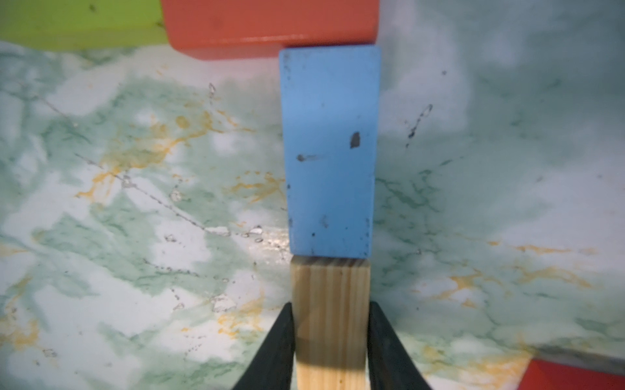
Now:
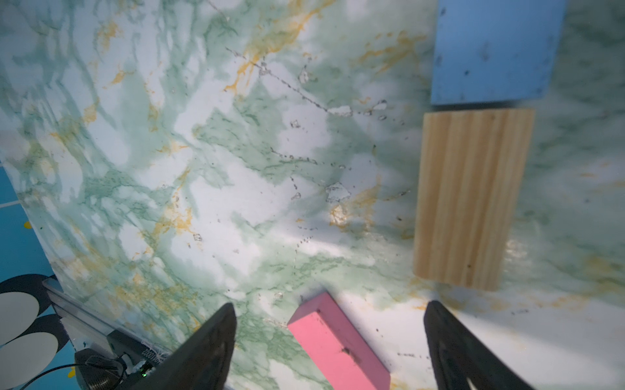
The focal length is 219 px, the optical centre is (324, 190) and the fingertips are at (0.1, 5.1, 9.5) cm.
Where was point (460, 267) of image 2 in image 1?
[334, 383]
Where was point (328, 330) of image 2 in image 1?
out of view
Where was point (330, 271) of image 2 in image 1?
[224, 375]
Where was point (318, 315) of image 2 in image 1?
out of view
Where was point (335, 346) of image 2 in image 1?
out of view
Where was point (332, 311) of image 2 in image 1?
out of view
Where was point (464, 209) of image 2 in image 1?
[329, 337]
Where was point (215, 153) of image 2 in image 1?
[69, 260]
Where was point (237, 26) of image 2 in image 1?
[89, 135]
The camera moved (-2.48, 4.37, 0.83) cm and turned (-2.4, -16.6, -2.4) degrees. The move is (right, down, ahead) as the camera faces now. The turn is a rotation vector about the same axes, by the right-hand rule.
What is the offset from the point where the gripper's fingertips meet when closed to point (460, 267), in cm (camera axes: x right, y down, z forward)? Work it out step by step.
In image 1: (334, 383)
Lens distortion: small
Corrected for the turn = (334, 383) rotated by (2.4, 16.6, 2.4) degrees = (390, 378)
Shift in y = 378 − 267 = 111 px
Pixels from centre = 378 − 190 = 188 px
Depth = (focal length × move down − pixels from centre × move ahead) / shift = (219 × 4.37 − 188 × 0.83) / 111 = (957.03 − 156.04) / 111 = 800.99 / 111 = 7.2 cm
Right of the camera = (x − centre x) × depth / focal length = (460 − 324) × 7.2 / 219 = 4.5 cm
Down from the camera = (y − centre y) × depth / focal length = (267 − 190) × 7.2 / 219 = 2.5 cm
Offset = (right, down, depth) − fingertips = (4.5, 2.5, 7.2) − (0.1, 5.1, 9.5) = (4.4, -2.6, -2.3) cm
Between the fingers? no
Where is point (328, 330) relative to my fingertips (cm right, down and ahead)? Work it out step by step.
In image 1: out of view, so can't triangulate
Depth ≈ 11.6 cm
Right of the camera ≈ 0.2 cm
Down from the camera ≈ 7.0 cm
Offset = (right, down, depth) − fingertips = (0.2, 7.0, 11.6) − (0.1, 5.1, 9.5) = (0.1, 1.9, 2.1) cm
Between the fingers? no
